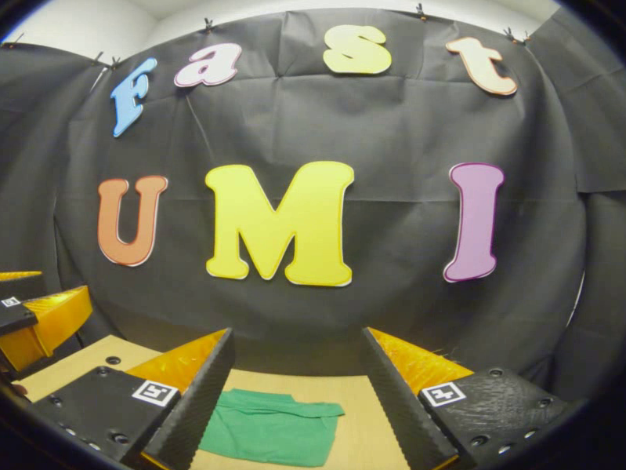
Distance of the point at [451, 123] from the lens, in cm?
50.6
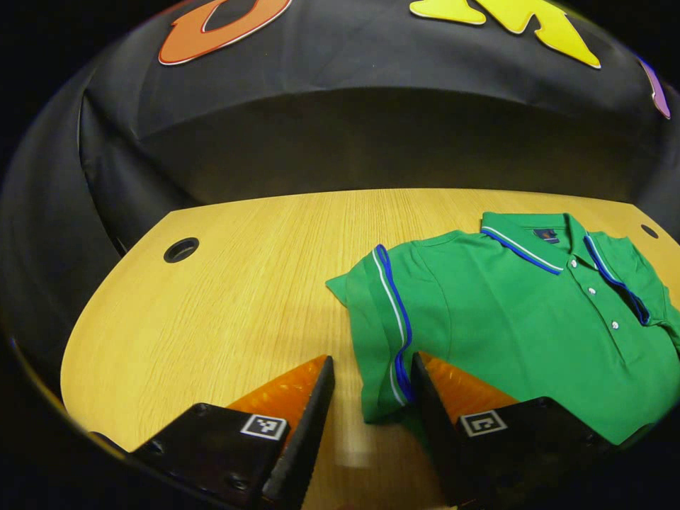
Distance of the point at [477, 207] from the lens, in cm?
25.3
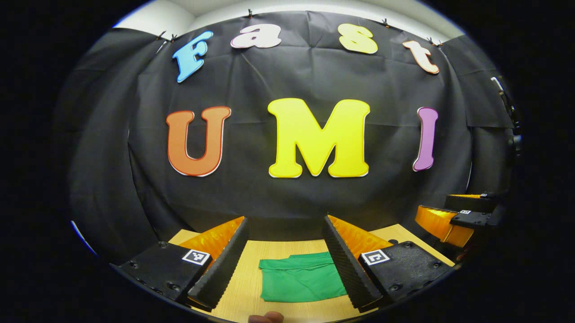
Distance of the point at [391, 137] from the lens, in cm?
42.8
